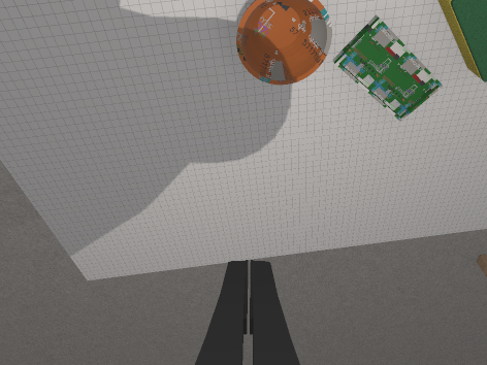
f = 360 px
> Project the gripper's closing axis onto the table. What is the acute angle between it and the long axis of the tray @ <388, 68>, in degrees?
38
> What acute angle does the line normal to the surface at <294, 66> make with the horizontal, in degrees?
25
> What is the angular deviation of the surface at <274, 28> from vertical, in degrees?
90
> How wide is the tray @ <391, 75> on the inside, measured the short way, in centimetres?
5.6
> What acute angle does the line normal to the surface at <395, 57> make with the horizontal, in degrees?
90
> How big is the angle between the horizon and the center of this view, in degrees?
47
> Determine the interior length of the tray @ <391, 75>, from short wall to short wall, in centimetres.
12.0
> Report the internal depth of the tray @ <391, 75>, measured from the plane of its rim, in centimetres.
0.8
